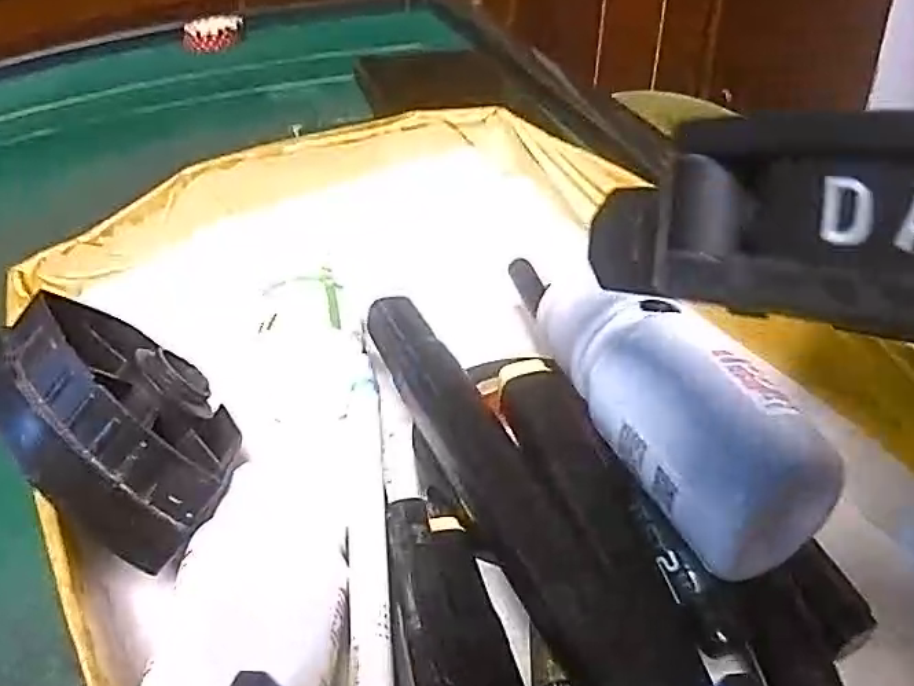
- If the white tube and the white ink bottle seen at (698, 436) traded places in a tray, with the white tube moving to where the white ink bottle seen at (698, 436) is, which way in the image would the white tube move, left or right?
= right
- If this photo were rotated 90 degrees counterclockwise, would the white tube be below or above the black ribbed disc?
= above
- Which horizontal direction in the image must a gripper holding the black ribbed disc go to deliver it to the white ink bottle seen at (698, 436), right or left?
= right
- If the image were displayed upside down on a monitor, which of the white tube or the white ink bottle seen at (698, 436) would a viewer see further up the screen?
= the white tube
